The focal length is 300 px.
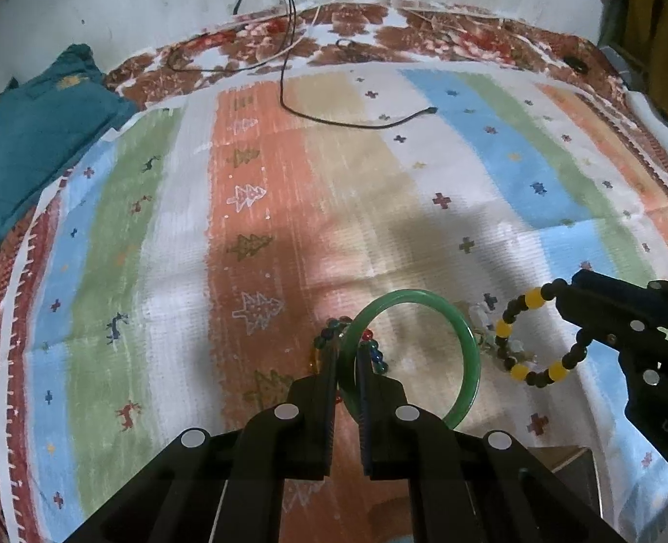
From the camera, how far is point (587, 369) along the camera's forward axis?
0.610ft

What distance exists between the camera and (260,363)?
0.689 ft

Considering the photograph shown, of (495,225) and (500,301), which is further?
(495,225)

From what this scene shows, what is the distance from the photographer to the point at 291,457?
0.065 m

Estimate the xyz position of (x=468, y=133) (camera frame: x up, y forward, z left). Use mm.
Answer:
(188, 343, -179)

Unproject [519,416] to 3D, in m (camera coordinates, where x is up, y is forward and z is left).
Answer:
(-0.112, 0.180, -0.144)

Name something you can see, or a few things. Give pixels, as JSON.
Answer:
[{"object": "green bangle", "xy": [467, 342]}]

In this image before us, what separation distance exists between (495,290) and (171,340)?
27.9 cm

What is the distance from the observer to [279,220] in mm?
277

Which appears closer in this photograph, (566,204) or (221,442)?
(221,442)

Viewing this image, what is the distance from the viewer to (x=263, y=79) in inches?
17.12

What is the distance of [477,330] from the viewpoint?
0.714 ft

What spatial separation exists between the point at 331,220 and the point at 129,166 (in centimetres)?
32.3

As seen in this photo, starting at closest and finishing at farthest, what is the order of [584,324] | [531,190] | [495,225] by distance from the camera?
[584,324], [495,225], [531,190]

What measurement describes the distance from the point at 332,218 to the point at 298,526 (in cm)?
25.5

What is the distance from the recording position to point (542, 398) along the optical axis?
182mm

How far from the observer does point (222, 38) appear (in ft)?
1.743
